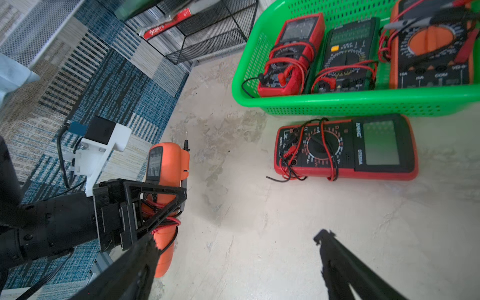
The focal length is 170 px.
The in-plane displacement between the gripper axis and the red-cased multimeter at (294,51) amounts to 104 mm to the right and 98 mm up.
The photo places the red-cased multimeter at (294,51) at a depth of 315 mm.
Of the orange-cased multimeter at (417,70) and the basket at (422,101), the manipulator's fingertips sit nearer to the basket.
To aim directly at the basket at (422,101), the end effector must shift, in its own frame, up.
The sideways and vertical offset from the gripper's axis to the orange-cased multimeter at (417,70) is 253 mm to the right and 74 mm up.
